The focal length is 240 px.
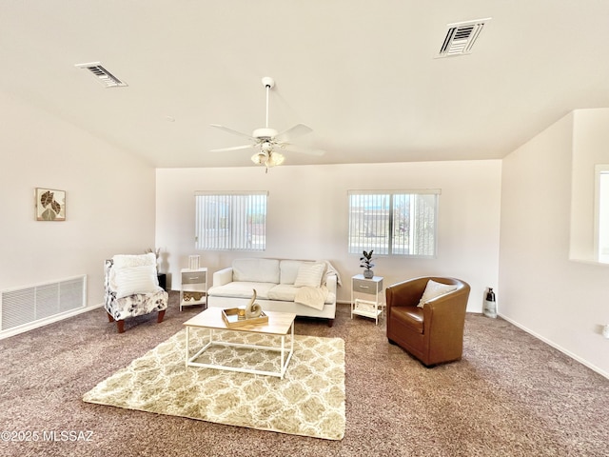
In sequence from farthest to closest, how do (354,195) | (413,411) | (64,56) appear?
1. (354,195)
2. (64,56)
3. (413,411)

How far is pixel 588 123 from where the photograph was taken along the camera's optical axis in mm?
2654

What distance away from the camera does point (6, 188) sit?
9.71 ft

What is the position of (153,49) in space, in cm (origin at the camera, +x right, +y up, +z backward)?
(-141, 167, -226)

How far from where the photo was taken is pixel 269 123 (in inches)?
126

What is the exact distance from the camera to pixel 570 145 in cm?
273

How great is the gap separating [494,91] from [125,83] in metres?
4.01

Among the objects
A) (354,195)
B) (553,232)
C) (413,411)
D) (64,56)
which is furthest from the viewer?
(354,195)

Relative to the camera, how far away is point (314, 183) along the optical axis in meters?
4.62

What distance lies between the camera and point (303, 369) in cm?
243

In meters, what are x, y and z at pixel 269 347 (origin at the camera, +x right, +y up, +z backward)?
(-0.39, -1.35, -2.72)

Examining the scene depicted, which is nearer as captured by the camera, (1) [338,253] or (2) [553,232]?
(2) [553,232]

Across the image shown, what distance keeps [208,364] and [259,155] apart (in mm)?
2172

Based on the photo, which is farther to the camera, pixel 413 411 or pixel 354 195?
pixel 354 195

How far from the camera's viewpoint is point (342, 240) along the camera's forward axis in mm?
4539

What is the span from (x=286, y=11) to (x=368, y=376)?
10.6 feet

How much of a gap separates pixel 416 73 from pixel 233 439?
3415 mm

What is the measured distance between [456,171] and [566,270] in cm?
204

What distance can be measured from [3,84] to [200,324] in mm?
3610

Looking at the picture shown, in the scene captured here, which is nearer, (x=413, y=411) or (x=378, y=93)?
(x=413, y=411)

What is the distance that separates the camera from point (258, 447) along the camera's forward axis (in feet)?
5.22

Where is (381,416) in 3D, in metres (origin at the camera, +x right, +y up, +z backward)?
(0.59, -1.44, -1.85)

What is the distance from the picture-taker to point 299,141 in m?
3.83
